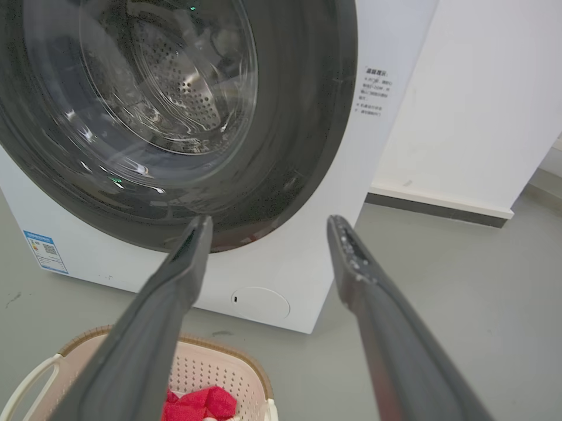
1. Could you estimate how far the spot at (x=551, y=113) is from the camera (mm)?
799 mm
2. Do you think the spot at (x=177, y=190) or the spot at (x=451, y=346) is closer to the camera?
the spot at (x=177, y=190)
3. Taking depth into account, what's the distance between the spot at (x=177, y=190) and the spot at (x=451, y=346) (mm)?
645 mm
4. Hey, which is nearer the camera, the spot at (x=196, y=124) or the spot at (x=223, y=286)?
the spot at (x=196, y=124)
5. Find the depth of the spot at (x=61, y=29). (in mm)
335 mm
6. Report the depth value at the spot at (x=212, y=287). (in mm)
539 mm
